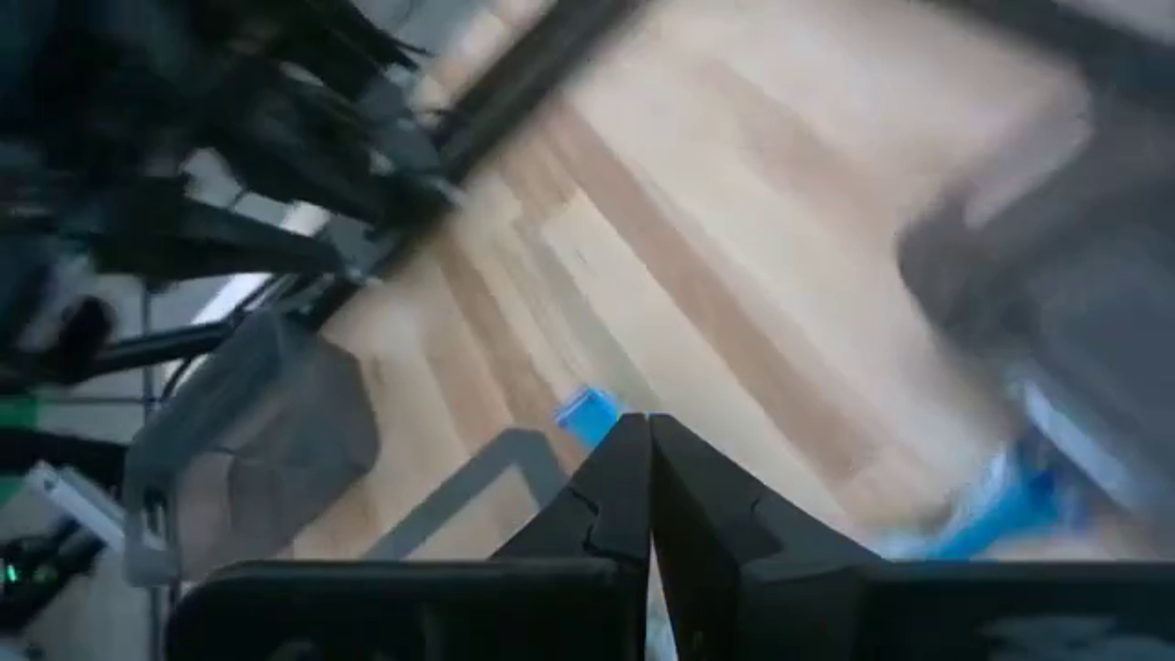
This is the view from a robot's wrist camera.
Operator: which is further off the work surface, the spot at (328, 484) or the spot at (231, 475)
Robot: The spot at (231, 475)
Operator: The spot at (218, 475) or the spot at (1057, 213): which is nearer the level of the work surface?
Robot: The spot at (1057, 213)
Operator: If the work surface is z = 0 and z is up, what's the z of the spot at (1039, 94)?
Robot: 0.0 centimetres
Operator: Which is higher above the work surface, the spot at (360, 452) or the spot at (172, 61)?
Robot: The spot at (172, 61)
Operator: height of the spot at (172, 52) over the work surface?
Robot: 24.3 centimetres
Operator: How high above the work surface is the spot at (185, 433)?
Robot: 6.9 centimetres
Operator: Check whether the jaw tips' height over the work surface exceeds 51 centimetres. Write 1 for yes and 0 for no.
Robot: 0
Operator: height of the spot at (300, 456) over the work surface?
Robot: 5.5 centimetres
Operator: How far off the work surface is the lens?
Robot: 31.2 centimetres
